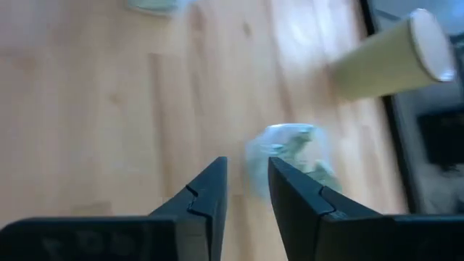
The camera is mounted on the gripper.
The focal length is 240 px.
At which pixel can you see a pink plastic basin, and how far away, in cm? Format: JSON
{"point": null, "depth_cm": null}
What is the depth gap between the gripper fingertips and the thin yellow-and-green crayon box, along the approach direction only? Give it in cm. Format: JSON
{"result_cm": null}
